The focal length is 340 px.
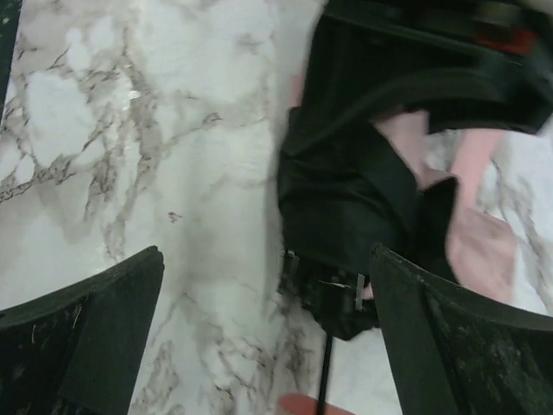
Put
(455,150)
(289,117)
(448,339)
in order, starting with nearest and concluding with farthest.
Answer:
(448,339) < (289,117) < (455,150)

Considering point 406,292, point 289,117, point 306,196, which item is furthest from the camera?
point 289,117

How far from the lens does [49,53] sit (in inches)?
8.35

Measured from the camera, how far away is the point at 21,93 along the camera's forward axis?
0.208 m

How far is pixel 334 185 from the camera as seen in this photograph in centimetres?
18.3

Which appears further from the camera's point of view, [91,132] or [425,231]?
[91,132]

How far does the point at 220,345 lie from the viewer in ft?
0.729

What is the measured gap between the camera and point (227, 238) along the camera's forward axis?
0.227 m

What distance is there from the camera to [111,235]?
8.40 inches

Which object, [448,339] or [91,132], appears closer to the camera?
[448,339]

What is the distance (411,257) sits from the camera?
7.55 inches

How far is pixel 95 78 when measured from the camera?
21.7 cm

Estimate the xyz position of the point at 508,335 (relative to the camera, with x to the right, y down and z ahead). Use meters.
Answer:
(0.041, 0.023, 0.060)

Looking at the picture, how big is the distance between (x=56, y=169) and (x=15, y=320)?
162mm

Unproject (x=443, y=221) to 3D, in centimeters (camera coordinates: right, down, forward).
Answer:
(9.1, 0.8, 18.6)

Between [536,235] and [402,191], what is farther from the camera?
[536,235]

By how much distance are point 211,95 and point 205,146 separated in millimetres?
35

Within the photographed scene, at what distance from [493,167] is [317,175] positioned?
0.173 m

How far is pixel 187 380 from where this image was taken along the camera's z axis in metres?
0.217

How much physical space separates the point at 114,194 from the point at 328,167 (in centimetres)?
13.4

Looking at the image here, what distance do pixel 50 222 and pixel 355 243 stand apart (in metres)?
0.181

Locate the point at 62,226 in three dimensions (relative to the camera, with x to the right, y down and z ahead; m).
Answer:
(-0.130, 0.012, 0.208)

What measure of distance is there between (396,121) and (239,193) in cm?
10.9
